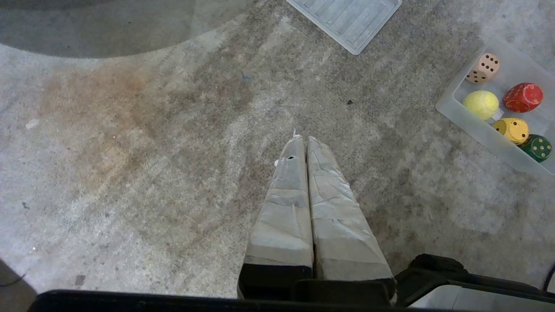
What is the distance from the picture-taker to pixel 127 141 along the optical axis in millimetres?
598

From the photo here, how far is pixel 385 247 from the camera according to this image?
602 mm

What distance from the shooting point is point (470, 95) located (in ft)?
1.978

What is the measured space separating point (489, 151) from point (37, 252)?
994 mm

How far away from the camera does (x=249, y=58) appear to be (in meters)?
0.631

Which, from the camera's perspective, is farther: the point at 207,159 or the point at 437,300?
the point at 207,159

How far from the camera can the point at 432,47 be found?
655 mm

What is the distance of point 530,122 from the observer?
0.642 metres

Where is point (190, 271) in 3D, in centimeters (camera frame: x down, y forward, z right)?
(22.8, 57.6, -17.8)

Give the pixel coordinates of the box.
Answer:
(514, 65)

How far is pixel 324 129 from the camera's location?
62.2 centimetres

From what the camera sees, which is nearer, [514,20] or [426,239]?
[426,239]

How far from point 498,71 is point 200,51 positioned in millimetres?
678

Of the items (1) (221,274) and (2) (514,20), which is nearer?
(1) (221,274)

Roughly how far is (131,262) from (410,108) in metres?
0.688

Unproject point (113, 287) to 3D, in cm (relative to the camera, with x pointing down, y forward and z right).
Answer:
(25.6, 56.3, -33.1)

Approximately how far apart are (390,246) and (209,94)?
51.4cm

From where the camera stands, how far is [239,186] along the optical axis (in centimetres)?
59.9
